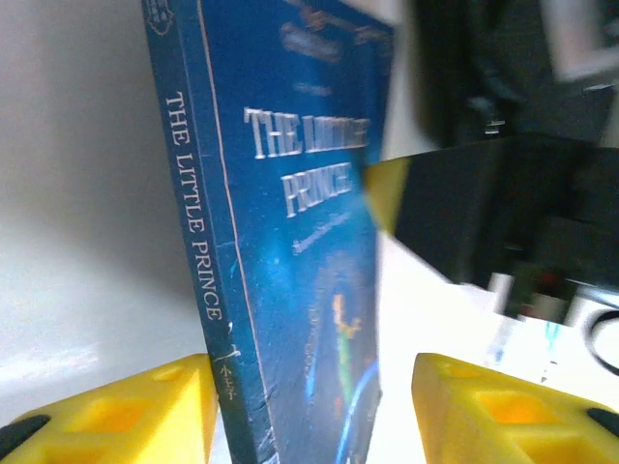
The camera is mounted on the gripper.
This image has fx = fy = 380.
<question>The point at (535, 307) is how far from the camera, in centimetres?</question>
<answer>Roughly 13.6 centimeters</answer>
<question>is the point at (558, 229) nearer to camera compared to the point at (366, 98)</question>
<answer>Yes</answer>
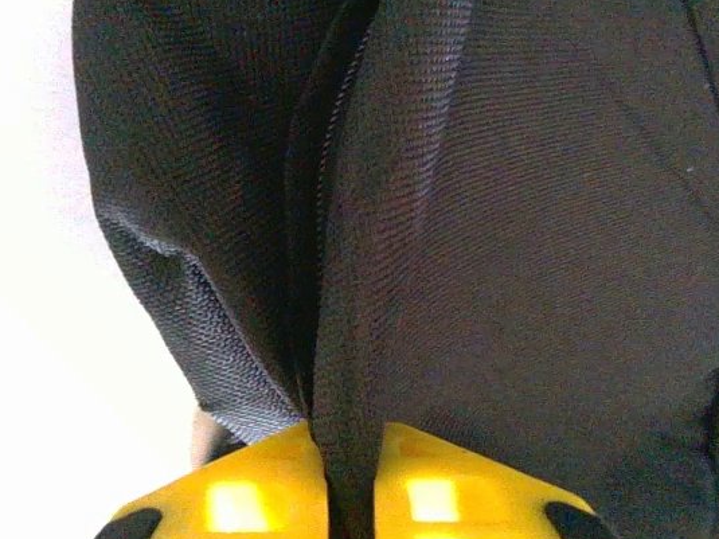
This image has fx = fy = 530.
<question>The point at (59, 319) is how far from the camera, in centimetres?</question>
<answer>Roughly 10.7 centimeters</answer>
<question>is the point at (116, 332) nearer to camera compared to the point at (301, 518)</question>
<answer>No</answer>
